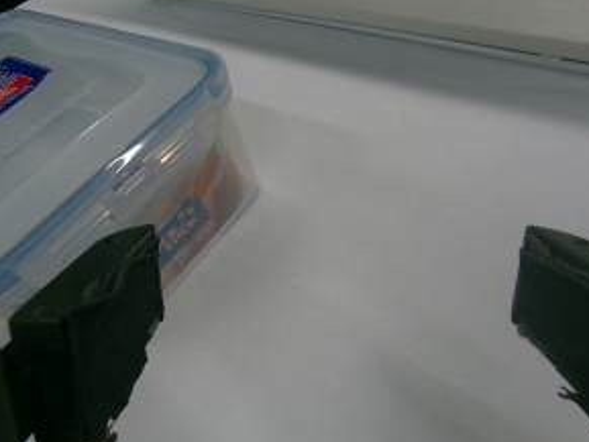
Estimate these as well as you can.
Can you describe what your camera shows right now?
My two dark, worn gripper fingers are over a white surface, with a clear, blue-edged plastic container on the left.
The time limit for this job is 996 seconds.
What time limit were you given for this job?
996 seconds.
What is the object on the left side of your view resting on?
On a white surface.
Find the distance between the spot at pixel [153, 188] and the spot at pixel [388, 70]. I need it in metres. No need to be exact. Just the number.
0.17
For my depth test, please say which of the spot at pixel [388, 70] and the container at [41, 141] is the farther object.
spot at pixel [388, 70]
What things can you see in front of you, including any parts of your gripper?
A clear plastic container, a white surface and two dark gripper fingers.
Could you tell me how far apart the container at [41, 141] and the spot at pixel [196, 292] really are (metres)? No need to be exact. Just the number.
0.08
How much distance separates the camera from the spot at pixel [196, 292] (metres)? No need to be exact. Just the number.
0.19
